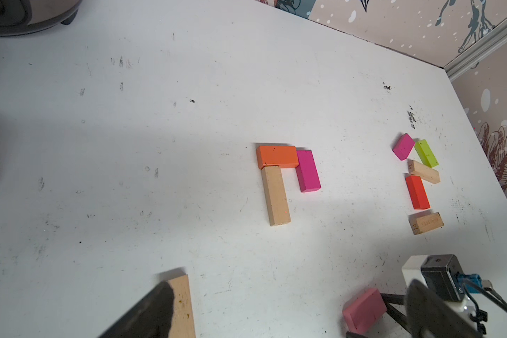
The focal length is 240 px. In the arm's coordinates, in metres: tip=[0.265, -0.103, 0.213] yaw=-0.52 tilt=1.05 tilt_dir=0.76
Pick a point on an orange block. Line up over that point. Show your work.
Orange block: at (279, 156)
Going straight down, the gripper lands at: (204, 297)
Gap right in the picture ~ 0.074 m
Gap up in the picture ~ 0.168 m
Picture right, in the arm's axes = (cos(yaw), sin(yaw)) = (cos(-0.52), sin(-0.52)) = (0.868, -0.497)
Picture up, in the arm's axes = (-sin(yaw), cos(yaw)) = (0.497, 0.868)
Move = gap right * picture right + gap up * picture up = 0.074 * (0.868, -0.497) + 0.168 * (0.497, 0.868) = (0.148, 0.109) m
Goal = tip + move = (0.265, -0.103) + (0.148, 0.109) = (0.413, 0.006) m
Length of the move = sqrt(0.148**2 + 0.109**2) = 0.184 m
Already lined up (within 0.02 m)? 0.184 >= 0.02, so no
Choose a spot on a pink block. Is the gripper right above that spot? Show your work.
Pink block: at (365, 310)
Going straight down, the gripper lands at: (204, 297)
Gap right in the picture ~ 0.205 m
Gap up in the picture ~ -0.013 m
Picture right, in the arm's axes = (cos(yaw), sin(yaw)) = (cos(-0.52), sin(-0.52)) = (0.868, -0.497)
Picture up, in the arm's axes = (-sin(yaw), cos(yaw)) = (0.497, 0.868)
Move = gap right * picture right + gap up * picture up = 0.205 * (0.868, -0.497) + (-0.013) * (0.497, 0.868) = (0.171, -0.113) m
Goal = tip + move = (0.265, -0.103) + (0.171, -0.113) = (0.436, -0.216) m
Length of the move = sqrt(0.171**2 + (-0.113)**2) = 0.205 m
Lined up (within 0.02 m)? 0.205 >= 0.02, so no
